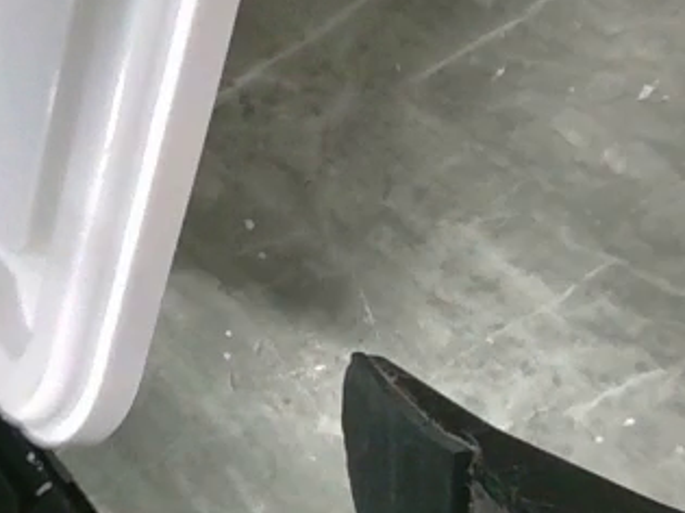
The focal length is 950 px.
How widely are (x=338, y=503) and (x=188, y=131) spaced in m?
0.163

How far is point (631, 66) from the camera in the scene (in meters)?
0.272

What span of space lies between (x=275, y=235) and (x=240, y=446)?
0.072 metres

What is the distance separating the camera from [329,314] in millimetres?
303

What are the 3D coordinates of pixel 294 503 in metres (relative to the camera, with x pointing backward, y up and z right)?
(-0.309, -0.080, -0.017)

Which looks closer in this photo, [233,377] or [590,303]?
[590,303]

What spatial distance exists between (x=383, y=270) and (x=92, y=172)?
13.0 centimetres

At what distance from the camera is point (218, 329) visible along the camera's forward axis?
1.039 ft

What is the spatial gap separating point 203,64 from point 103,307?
53mm

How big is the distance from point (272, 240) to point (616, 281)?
0.333 ft

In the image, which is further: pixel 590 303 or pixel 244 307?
pixel 244 307

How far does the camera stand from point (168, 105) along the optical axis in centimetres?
17.4

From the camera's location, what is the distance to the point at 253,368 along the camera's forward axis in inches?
12.29

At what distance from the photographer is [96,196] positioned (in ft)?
0.598

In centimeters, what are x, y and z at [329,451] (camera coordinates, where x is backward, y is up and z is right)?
(-30.4, -6.2, -0.6)

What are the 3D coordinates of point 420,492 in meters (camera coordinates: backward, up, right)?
(-0.109, -0.026, 0.008)

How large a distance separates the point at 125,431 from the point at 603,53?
0.644 ft

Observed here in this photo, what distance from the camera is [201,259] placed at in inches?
12.53

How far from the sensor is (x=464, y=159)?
28.7 centimetres

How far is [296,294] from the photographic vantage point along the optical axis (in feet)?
1.004

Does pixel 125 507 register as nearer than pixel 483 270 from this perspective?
No
